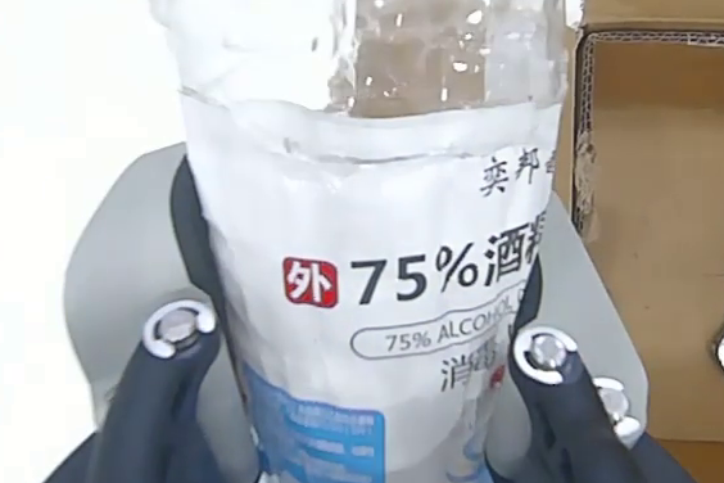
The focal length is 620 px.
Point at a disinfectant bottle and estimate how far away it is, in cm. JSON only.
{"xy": [363, 36], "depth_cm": 7.3}
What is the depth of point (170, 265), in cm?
9.8
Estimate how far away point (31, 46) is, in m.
0.450
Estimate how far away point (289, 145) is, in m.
0.078
